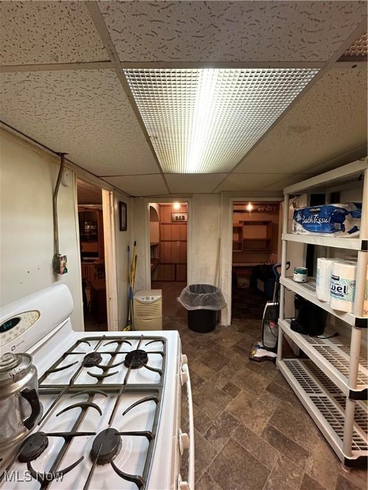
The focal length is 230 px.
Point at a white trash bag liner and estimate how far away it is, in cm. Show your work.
Location: (202, 297)
Endpoints: (177, 298), (224, 299)
Span in pixels = √((224 - 177)² + (299 - 298)²) = 47 px
Physical span ≈ 50.3 cm
Depth = focal length × physical span / span in pixels = 230 × 50.3 / 47 = 246.1 cm
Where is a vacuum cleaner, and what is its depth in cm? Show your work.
Location: (269, 324)
Endpoints: (260, 361), (280, 263)
Span in pixels = √((280 - 260)² + (361 - 263)²) = 100 px
Physical span ≈ 89.6 cm
Depth = focal length × physical span / span in pixels = 230 × 89.6 / 100 = 206.1 cm
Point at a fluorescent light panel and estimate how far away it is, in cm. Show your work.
Location: (211, 112)
Endpoints: (145, 126), (316, 72)
Span in pixels = √((316 - 145)² + (126 - 72)²) = 179 px
Physical span ≈ 68.6 cm
Depth = focal length × physical span / span in pixels = 230 × 68.6 / 179 = 88.1 cm
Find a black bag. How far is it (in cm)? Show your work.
Location: (308, 318)
Endpoints: (295, 295), (319, 334)
Span in pixels = √((319 - 295)² + (334 - 295)²) = 46 px
Physical span ≈ 33.2 cm
Depth = focal length × physical span / span in pixels = 230 × 33.2 / 46 = 166.0 cm
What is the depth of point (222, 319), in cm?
258.1
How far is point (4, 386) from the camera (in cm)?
68.3
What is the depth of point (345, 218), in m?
1.25
